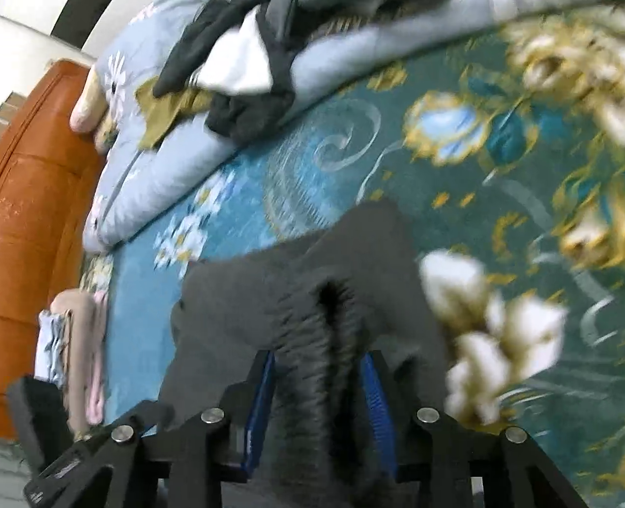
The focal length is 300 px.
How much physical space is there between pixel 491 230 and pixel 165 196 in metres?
0.495

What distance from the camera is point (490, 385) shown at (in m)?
0.151

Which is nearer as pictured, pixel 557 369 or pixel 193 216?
pixel 557 369

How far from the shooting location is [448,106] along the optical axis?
23.2 cm

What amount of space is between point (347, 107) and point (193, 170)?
261mm

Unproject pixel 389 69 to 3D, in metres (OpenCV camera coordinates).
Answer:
(0.084, -0.211, 0.289)

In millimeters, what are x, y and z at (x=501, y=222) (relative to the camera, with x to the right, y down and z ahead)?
(128, -24, 178)

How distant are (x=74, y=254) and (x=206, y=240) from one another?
0.983 metres

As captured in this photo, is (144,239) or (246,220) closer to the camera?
(246,220)

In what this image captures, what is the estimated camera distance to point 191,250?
16.52 inches

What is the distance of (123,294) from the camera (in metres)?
0.567

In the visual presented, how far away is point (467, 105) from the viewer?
0.220 metres

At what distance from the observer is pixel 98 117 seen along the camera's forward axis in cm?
98.4

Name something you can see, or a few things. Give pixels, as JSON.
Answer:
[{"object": "wooden headboard", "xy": [9, 239]}, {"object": "grey garment", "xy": [299, 288]}]

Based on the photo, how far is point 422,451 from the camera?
0.202 feet

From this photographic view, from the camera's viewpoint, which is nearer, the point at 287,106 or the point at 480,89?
the point at 480,89

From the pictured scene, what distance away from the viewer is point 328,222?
10.77 inches

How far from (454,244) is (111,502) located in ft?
0.727
